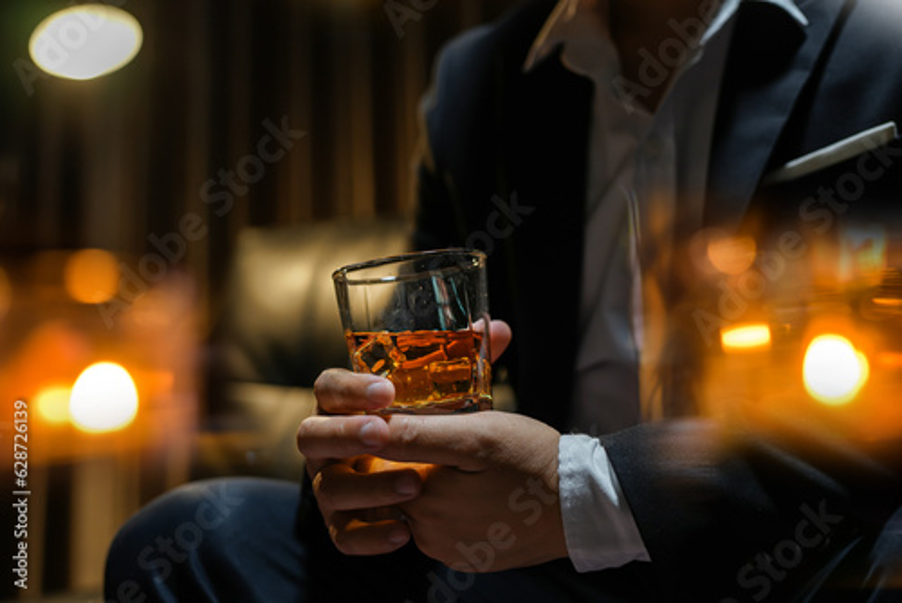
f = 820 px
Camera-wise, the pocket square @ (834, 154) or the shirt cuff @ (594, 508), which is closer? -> the shirt cuff
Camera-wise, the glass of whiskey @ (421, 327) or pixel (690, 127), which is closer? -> the glass of whiskey @ (421, 327)
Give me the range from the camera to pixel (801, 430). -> 45.2 cm
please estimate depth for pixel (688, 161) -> 62.4 cm
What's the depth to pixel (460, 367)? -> 43.3 cm
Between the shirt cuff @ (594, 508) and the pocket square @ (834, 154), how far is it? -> 28.2 cm
